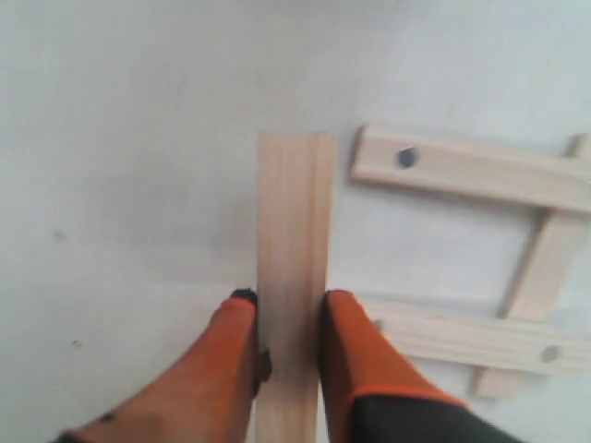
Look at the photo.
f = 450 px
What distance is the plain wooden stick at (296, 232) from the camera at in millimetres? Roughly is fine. 103 millimeters.
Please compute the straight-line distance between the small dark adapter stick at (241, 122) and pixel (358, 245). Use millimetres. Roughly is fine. I can't find the small dark adapter stick in this picture.
